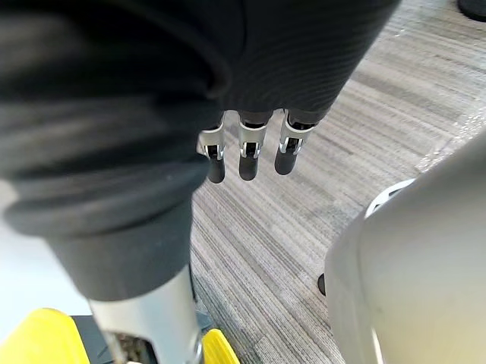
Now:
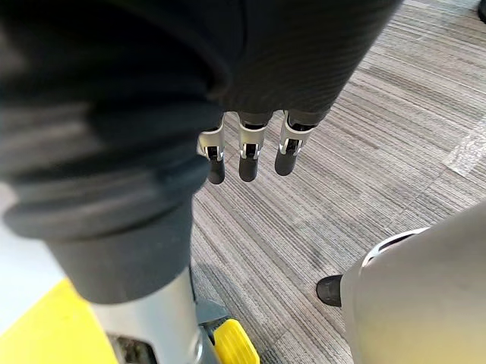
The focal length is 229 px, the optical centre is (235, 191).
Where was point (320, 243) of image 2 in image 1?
[295, 250]
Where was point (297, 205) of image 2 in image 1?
[275, 213]
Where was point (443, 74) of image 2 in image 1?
[420, 73]
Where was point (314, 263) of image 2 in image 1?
[290, 270]
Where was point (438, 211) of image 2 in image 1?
hidden
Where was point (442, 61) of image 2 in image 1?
[418, 59]
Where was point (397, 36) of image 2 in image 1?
hidden
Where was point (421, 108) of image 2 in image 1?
[395, 110]
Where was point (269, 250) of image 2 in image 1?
[248, 257]
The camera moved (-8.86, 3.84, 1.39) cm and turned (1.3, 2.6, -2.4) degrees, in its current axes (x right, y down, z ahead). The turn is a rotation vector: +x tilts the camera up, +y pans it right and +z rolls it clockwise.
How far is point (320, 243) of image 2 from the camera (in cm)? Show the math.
Same point in image 1: (295, 250)
Lens distortion: small
Without the rotation = (295, 250) rotated by (-1.3, -2.6, 2.4) degrees = (282, 257)
Disparity in x = 282 - 320 = -38 px
Pixels from centre = 282 - 235 = 47 px
Depth = (focal length × move right - pixels from centre × move ahead) / disparity = (229 × (-8.86) - 47 × 1.39) / (-38) = (-2028.94 - 65.33) / (-38) = -2094.27 / (-38) = 55.1 cm
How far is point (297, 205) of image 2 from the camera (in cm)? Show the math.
Same point in image 1: (275, 213)
Lens distortion: small
Without the rotation = (275, 213) rotated by (-1.3, -2.6, 2.4) degrees = (263, 220)
Disparity in x = 263 - 297 = -34 px
Pixels from centre = 263 - 235 = 28 px
Depth = (focal length × move right - pixels from centre × move ahead) / disparity = (229 × (-8.86) - 28 × 1.39) / (-34) = (-2028.94 - 38.92) / (-34) = -2067.86 / (-34) = 60.8 cm
